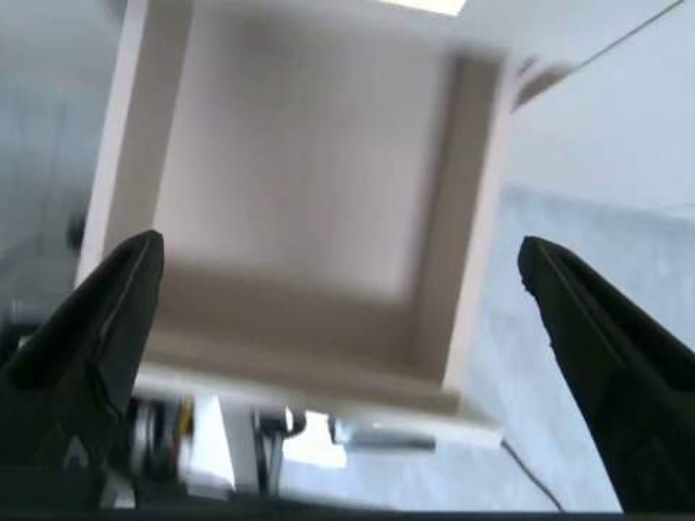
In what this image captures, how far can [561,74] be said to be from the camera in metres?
0.422

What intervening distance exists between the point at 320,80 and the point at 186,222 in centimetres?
22.8

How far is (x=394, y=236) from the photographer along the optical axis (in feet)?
1.884

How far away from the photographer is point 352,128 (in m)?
0.562

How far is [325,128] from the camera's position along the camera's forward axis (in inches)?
21.93

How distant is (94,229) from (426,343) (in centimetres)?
34.0

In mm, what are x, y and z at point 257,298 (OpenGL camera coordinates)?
(-107, -45, -550)

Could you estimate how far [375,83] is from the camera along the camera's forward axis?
55.9 centimetres

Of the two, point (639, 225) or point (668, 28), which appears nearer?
point (668, 28)

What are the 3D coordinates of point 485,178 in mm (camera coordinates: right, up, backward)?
(121, 72, -428)

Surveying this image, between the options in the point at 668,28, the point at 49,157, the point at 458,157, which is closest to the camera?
the point at 668,28

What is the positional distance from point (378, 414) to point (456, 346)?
10.1 centimetres

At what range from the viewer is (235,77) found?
53.6cm

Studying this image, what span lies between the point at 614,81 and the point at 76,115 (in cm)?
84.4

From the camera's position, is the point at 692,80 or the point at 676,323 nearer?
the point at 692,80

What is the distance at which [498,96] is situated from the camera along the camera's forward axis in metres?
0.429

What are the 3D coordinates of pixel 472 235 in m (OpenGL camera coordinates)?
(0.112, 0.023, -0.438)

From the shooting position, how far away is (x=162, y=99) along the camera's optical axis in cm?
48.3

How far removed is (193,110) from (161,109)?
0.053 m

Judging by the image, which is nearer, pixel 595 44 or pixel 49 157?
pixel 595 44

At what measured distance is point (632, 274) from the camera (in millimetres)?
974

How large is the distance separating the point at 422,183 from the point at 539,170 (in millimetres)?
306

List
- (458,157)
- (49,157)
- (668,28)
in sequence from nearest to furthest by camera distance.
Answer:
(668,28) → (458,157) → (49,157)
